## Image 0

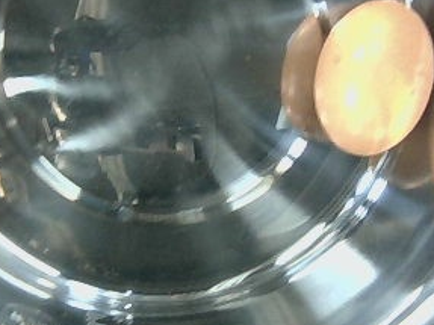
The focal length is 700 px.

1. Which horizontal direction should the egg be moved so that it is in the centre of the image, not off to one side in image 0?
left
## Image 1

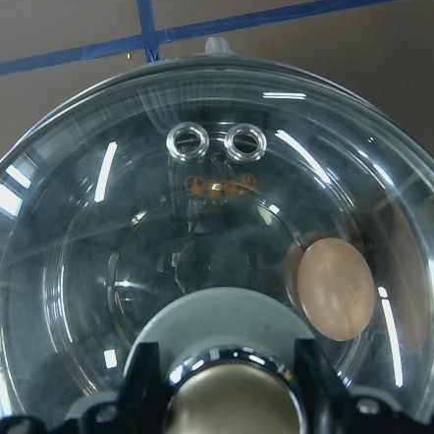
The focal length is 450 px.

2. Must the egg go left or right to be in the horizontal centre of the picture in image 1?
left
